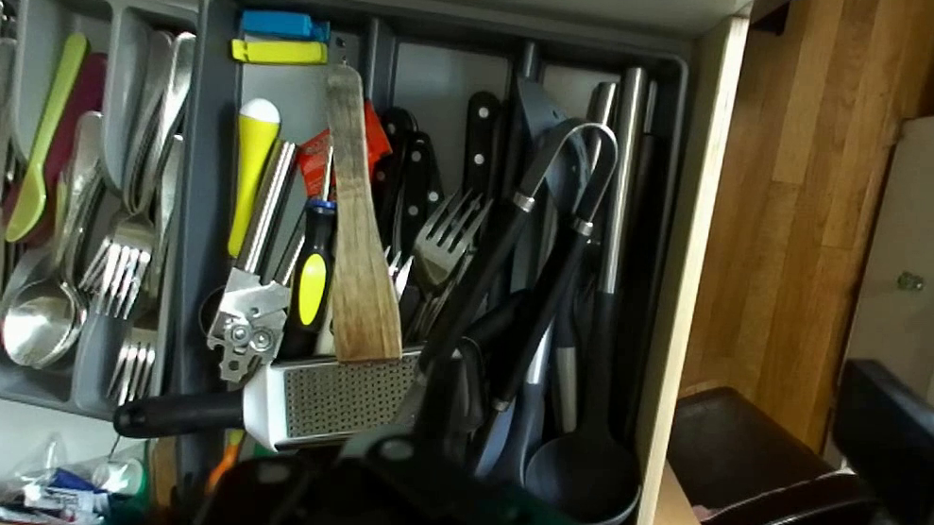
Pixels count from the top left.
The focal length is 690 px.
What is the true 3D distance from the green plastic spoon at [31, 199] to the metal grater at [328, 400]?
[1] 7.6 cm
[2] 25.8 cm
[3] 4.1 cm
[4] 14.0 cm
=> 2
